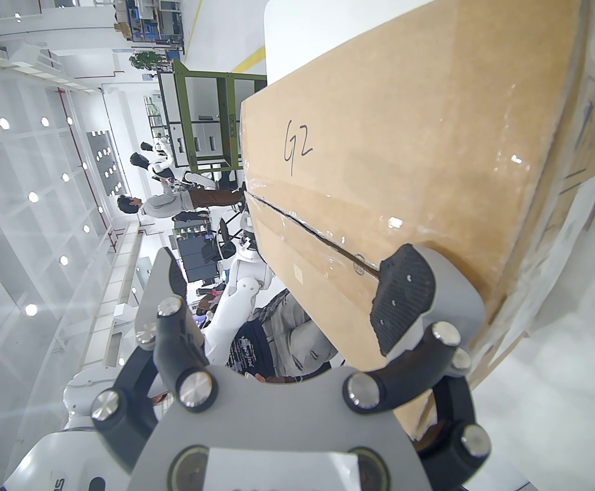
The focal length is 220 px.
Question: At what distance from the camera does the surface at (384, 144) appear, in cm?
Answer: 12.9cm

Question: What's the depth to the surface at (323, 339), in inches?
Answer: 36.5in

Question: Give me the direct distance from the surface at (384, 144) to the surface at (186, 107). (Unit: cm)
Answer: 165.5cm

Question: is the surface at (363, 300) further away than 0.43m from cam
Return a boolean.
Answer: false

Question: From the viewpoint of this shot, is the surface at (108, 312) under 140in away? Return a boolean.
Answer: false

